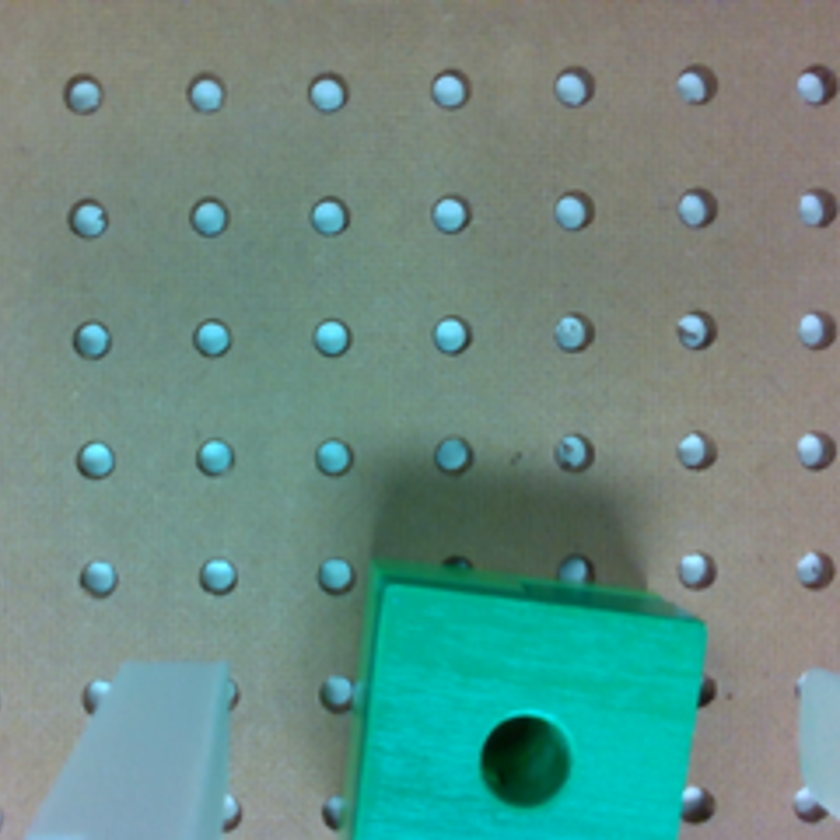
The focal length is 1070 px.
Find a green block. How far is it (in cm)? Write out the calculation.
Location: (526, 708)
Edges: (360, 698), (690, 738)
Span in the image = sqrt((690 - 360)^2 + (738 - 698)^2) = 332 px
True span ≈ 6.0 cm
Distance = focal length * true span / span in the image = 1070 * 6.0 / 332 = 19.3 cm
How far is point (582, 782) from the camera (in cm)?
19.8
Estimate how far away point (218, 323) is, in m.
0.225
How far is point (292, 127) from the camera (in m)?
0.223
